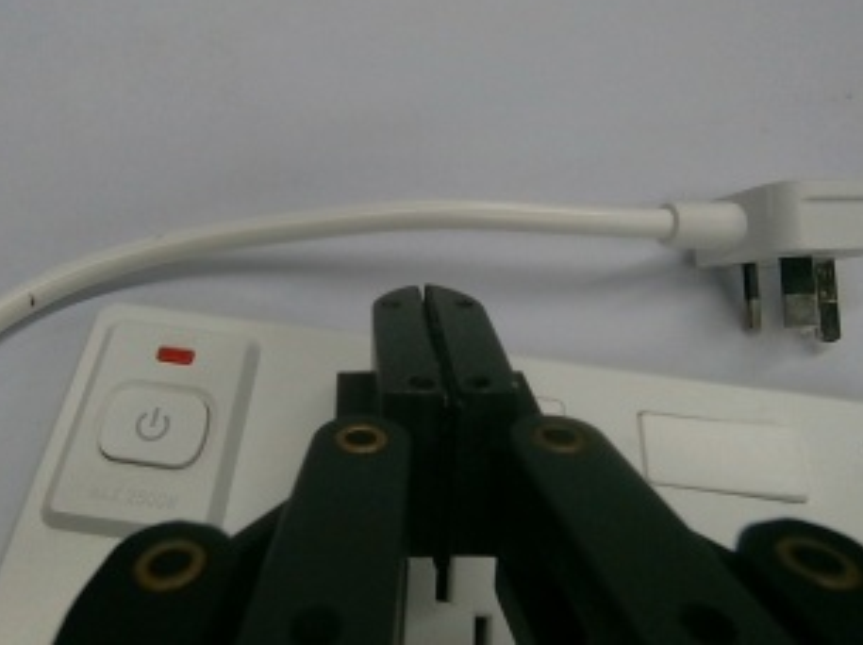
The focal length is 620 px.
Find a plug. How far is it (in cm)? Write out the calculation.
Position in the image: (819, 222)
Edge pixels: (803, 182), (803, 326)
Span in pixels = 326 - 182 = 144 px
True span ≈ 3.4 cm
Depth = focal length × true span / span in pixels = 620 × 3.4 / 144 = 14.6 cm
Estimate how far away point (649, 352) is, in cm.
15.2
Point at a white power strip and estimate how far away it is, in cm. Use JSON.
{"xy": [199, 403], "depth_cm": 10.9}
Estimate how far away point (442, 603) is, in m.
0.092
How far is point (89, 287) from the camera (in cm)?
15.0
